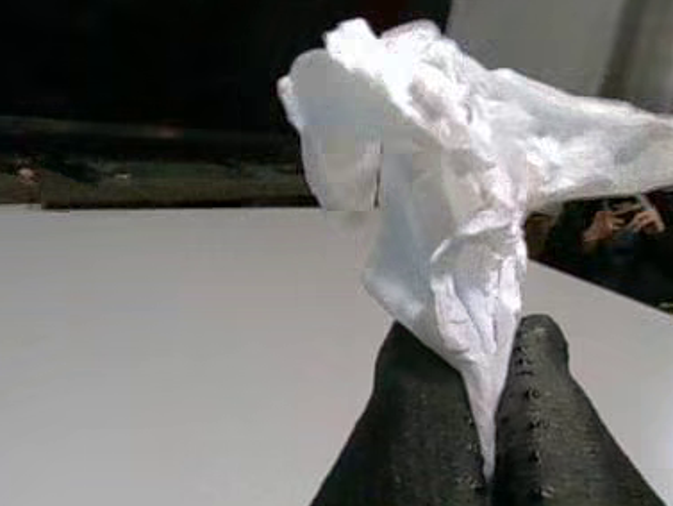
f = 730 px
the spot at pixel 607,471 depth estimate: 6 centimetres
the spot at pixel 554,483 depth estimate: 6 centimetres
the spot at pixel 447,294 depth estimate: 8 centimetres
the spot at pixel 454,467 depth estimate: 6 centimetres
